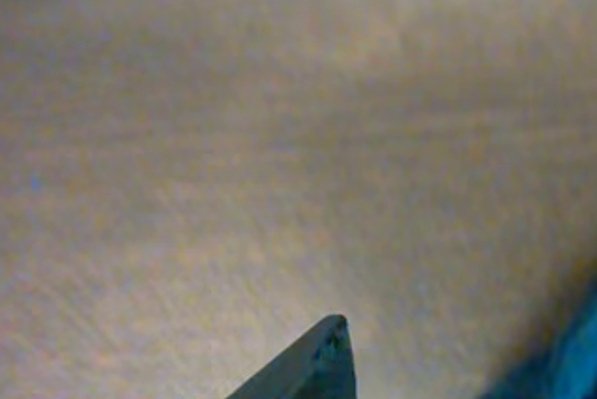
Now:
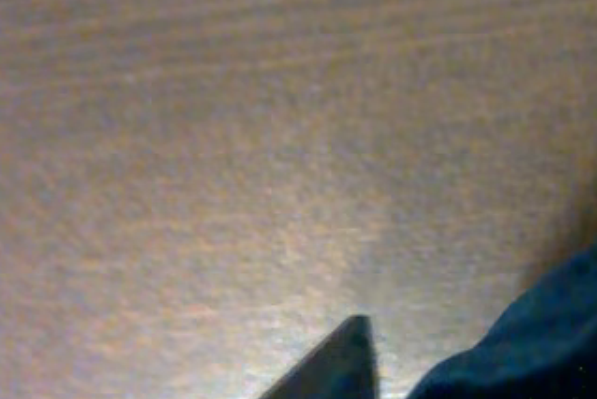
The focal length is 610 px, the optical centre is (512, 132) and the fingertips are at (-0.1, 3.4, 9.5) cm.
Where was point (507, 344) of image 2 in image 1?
out of view
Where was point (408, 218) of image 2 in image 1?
[394, 325]
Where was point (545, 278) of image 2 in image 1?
[508, 376]
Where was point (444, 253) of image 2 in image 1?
[425, 359]
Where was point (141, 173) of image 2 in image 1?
[164, 276]
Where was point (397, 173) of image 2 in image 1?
[387, 285]
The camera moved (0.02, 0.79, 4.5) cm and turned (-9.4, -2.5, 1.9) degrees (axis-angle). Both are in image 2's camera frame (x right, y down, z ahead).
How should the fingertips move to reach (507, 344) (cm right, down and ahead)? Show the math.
Same point in image 1: out of view, so can't triangulate
Depth by eye ≈ 8.7 cm
Right of the camera = (x − centre x) × depth ÷ focal length = (507 − 512) × 8.7 ÷ 610 = -0.1 cm
Down from the camera = (y − centre y) × depth ÷ focal length = (344 − 132) × 8.7 ÷ 610 = 3.0 cm
Offset = (right, down, depth) − fingertips = (-0.1, 3.0, 8.7) − (-0.1, 3.4, 9.5) = (0.0, -0.4, -0.8) cm
Would closing now pinch that exact spot? yes
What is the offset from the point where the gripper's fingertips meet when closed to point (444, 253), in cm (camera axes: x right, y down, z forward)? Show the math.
Same point in image 1: (425, 359)
Lens distortion: small, but the shift is too small to rely on once the turn is undone
Depth by eye ≈ 18.4 cm
Right of the camera = (x − centre x) × depth ÷ focal length = (444 − 512) × 18.4 ÷ 610 = -2.1 cm
Down from the camera = (y − centre y) × depth ÷ focal length = (253 − 132) × 18.4 ÷ 610 = 3.6 cm
Offset = (right, down, depth) − fingertips = (-2.1, 3.6, 18.4) − (-0.1, 3.4, 9.5) = (-2.0, 0.2, 8.9) cm
Would closing now pinch that exact spot? no
